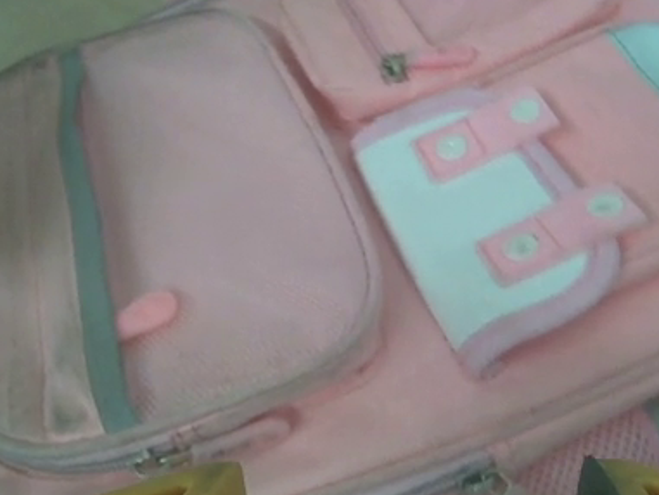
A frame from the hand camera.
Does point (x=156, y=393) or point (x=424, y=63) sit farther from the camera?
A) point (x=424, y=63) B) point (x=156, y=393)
A) point (x=424, y=63)

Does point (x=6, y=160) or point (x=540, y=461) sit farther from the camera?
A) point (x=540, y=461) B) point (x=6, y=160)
B) point (x=6, y=160)

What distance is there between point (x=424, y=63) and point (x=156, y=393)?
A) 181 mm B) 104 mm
A) 181 mm

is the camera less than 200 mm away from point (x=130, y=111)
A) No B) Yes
A) No

